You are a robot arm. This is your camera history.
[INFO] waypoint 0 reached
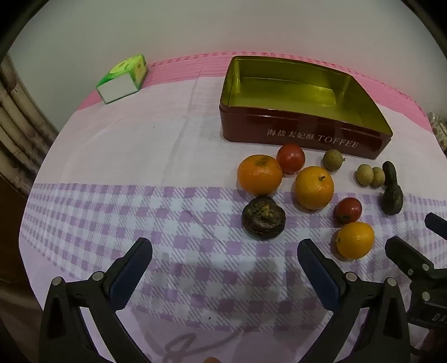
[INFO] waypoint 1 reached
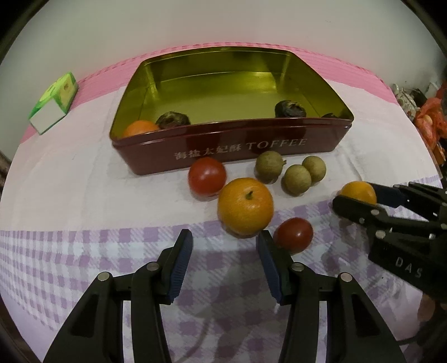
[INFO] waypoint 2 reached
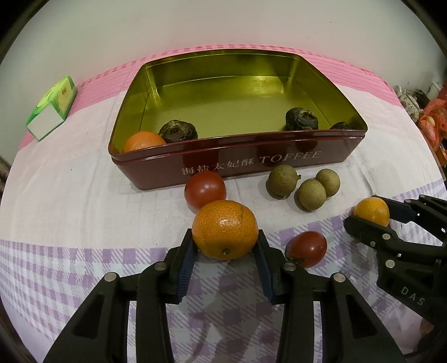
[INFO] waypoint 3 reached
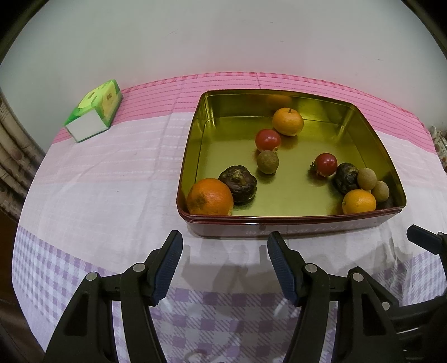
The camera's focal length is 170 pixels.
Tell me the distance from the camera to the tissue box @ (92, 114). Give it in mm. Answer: 233
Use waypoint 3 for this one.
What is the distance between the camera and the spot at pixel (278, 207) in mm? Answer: 169
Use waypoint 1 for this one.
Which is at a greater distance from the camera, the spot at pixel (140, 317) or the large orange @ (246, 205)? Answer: large orange @ (246, 205)
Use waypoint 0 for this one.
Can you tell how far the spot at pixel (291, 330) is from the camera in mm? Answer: 103
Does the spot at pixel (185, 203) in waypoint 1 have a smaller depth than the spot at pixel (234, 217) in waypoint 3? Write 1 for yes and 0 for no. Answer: 0
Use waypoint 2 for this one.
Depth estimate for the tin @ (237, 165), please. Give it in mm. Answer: 134
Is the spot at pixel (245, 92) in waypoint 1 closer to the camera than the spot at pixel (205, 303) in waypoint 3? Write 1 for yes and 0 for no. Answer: 0
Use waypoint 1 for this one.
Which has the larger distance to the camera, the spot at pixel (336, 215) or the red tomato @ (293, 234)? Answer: spot at pixel (336, 215)
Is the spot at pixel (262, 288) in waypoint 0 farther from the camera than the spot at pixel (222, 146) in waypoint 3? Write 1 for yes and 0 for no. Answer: 0
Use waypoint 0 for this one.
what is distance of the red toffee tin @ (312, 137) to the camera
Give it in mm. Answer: 163
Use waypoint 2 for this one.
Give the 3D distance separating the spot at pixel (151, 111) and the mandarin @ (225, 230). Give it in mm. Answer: 182
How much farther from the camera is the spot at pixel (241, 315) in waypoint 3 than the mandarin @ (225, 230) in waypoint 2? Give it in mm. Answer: 27
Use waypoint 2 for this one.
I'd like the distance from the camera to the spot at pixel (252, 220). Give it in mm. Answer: 101
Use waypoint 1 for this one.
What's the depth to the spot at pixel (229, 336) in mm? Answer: 98
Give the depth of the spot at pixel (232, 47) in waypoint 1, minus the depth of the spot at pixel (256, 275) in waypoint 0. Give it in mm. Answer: 59
